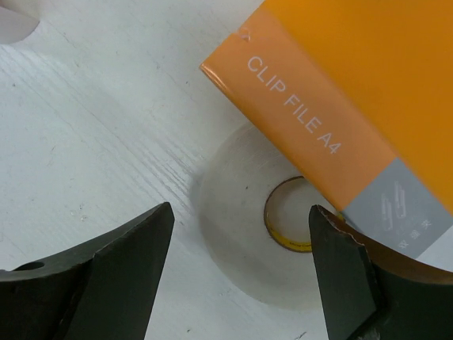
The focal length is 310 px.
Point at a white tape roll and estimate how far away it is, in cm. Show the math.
Position in the image: (275, 275)
Endpoints: (239, 130), (266, 303)
Span in pixels = sqrt((266 - 239)^2 + (303 - 130)^2) = 175 px
Physical span: about 10.1 cm
Depth = focal length * physical span / span in pixels = 310 * 10.1 / 175 = 17.9 cm
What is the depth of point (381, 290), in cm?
7.0
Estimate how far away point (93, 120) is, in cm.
16.4
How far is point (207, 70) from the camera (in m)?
0.14
